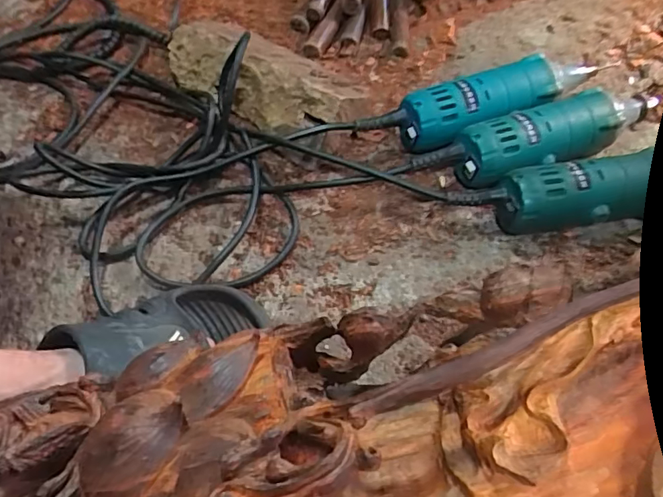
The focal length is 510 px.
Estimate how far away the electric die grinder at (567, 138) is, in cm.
46.0
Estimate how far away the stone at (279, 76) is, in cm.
50.3
